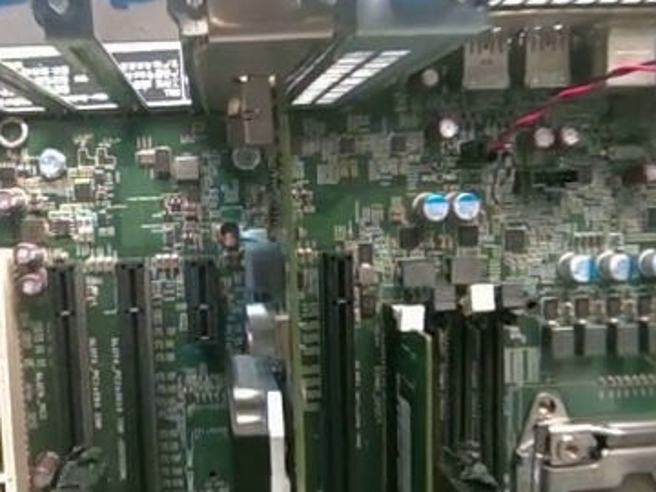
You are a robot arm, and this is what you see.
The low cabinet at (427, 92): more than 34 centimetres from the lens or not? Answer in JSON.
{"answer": null}
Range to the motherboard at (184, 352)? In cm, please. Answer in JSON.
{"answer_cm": 21.8}
